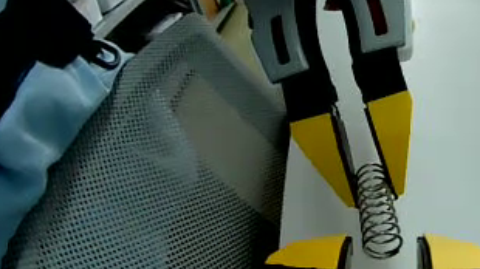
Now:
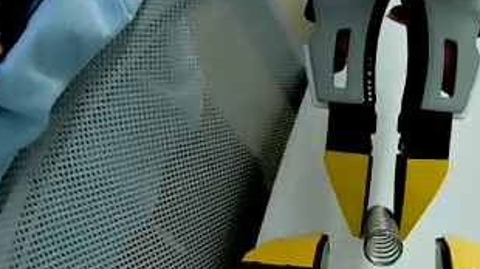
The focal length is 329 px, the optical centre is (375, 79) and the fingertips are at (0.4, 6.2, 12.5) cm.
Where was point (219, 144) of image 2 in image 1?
[219, 202]
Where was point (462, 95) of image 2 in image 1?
[396, 27]
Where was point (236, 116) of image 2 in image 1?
[230, 176]
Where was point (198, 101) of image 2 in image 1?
[191, 166]
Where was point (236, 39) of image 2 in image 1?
[211, 101]
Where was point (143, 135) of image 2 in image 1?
[141, 199]
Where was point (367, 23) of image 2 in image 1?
[293, 4]
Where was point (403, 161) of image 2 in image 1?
[367, 109]
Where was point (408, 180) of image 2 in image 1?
[376, 124]
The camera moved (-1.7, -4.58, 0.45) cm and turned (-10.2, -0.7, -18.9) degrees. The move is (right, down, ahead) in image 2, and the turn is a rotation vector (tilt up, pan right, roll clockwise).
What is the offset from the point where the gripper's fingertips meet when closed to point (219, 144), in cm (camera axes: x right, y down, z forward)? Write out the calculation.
Match in image 1: (219, 202)
Lens distortion: noticeable, but triangulation still works here
With the camera's turn undone = (219, 202) rotated by (10.2, 0.7, 18.9) degrees = (208, 86)
Shift in y = 86 - 144 = -58 px
Pixels from centre = 86 - 79 = 7 px
Depth = (focal length * move down - pixels from centre * move ahead) / shift = (329 * (-4.58) - 7 * 0.45) / (-58) = (-1506.82 - 3.15) / (-58) = -1509.97 / (-58) = 26.0 cm
Right of the camera ~ -13.7 cm
Down from the camera ~ 5.6 cm
Offset = (right, down, depth) - fingertips = (-13.7, 5.6, 26.0) - (0.4, 6.2, 12.5) = (-14.1, -0.6, 13.5) cm
Between the fingers? no
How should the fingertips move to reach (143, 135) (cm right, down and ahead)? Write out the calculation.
Match in image 1: (141, 199)
Lens distortion: noticeable, but triangulation still works here
With the camera's turn undone = (141, 199) rotated by (10.2, 0.7, 18.9) degrees = (137, 59)
Shift in y = 59 - 135 = -76 px
Pixels from centre = 59 - 79 = -20 px
Depth = (focal length * move down - pixels from centre * move ahead) / shift = (329 * (-4.58) - (-20) * 0.45) / (-76) = (-1506.82 - (-9)) / (-76) = -1497.82 / (-76) = 19.7 cm
Right of the camera ~ -17.2 cm
Down from the camera ~ 4.1 cm
Offset = (right, down, depth) - fingertips = (-17.2, 4.1, 19.7) - (0.4, 6.2, 12.5) = (-17.6, -2.1, 7.2) cm
Between the fingers? no
